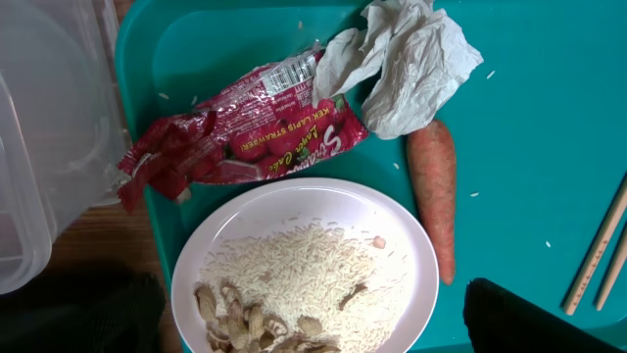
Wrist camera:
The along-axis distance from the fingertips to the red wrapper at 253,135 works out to 0.103 m.
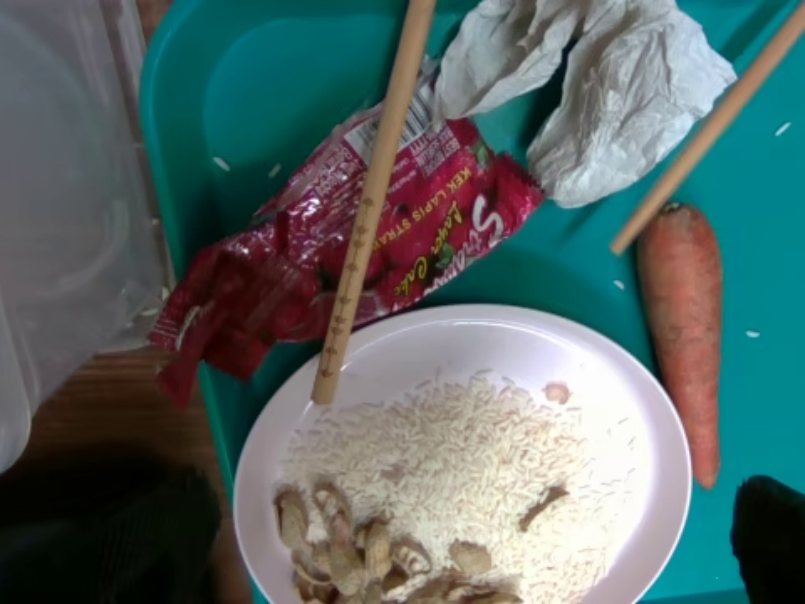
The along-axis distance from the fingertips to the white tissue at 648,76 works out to 0.077 m.
